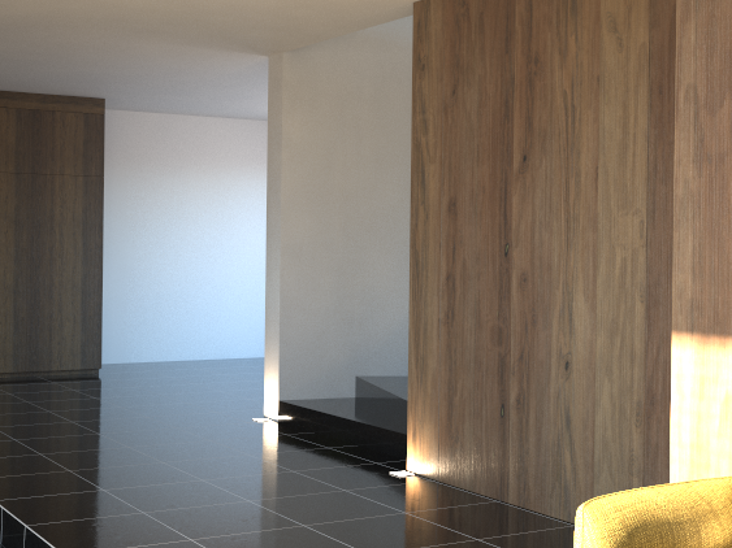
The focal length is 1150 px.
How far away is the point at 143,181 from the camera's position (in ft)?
40.3

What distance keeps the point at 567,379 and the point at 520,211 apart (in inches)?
34.7

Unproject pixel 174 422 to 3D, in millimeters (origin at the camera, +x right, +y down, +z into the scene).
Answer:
(-1376, 1070, 8263)

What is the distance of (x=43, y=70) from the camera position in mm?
9309

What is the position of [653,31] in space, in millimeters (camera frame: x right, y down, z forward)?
(1247, -1055, 5052)

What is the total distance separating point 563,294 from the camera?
218 inches

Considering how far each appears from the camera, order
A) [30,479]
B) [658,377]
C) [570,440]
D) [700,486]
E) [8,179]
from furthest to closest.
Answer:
[8,179]
[30,479]
[570,440]
[658,377]
[700,486]

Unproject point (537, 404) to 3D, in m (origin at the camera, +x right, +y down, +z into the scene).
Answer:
(0.84, 0.64, 5.70)

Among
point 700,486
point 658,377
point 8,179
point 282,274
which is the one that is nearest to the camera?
point 700,486

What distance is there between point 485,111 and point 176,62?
3602 millimetres

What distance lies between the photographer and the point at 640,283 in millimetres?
5123

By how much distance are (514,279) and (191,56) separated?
3.77 metres

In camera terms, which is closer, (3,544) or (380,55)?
(3,544)

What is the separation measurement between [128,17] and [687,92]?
4.22 meters

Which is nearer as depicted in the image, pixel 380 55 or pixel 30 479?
pixel 30 479

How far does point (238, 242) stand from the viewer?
1290 cm

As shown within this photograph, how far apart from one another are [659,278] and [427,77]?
6.73 ft

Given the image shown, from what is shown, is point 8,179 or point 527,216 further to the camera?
point 8,179

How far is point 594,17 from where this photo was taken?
5.35 meters

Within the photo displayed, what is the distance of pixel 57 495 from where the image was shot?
19.2 ft

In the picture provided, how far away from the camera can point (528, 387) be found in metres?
5.76

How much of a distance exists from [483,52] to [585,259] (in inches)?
52.3

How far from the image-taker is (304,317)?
848cm
